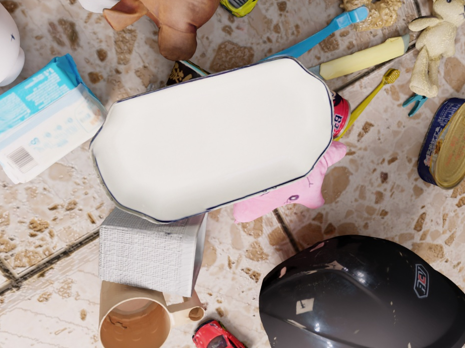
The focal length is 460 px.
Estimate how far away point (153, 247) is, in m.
0.524
